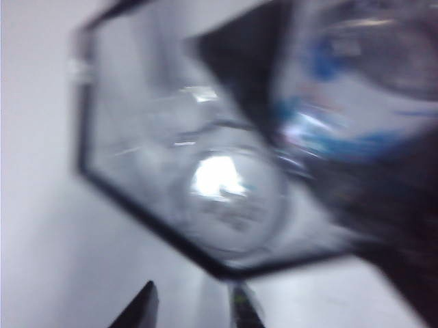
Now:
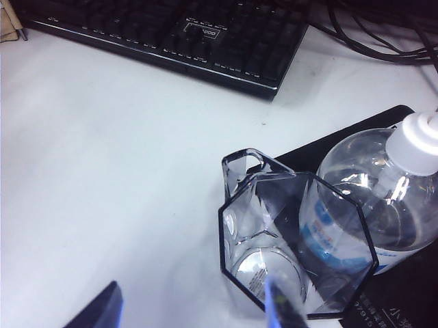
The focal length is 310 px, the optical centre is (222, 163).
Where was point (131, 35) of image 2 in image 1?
out of view
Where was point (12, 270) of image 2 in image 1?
out of view
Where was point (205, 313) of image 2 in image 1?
[144, 261]
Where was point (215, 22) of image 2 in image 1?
out of view
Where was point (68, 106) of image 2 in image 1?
out of view
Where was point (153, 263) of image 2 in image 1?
[49, 201]
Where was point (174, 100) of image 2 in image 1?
out of view
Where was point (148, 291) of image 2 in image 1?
[46, 245]
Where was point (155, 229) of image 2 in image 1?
[46, 150]
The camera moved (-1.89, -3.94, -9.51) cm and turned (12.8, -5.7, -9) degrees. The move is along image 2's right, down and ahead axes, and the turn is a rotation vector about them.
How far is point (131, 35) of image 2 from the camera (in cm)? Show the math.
Match in image 1: out of view, so can't triangulate
Depth ≈ 36.1 cm
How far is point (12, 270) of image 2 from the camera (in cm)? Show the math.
Match in image 1: out of view, so can't triangulate
Depth ≈ 24.4 cm
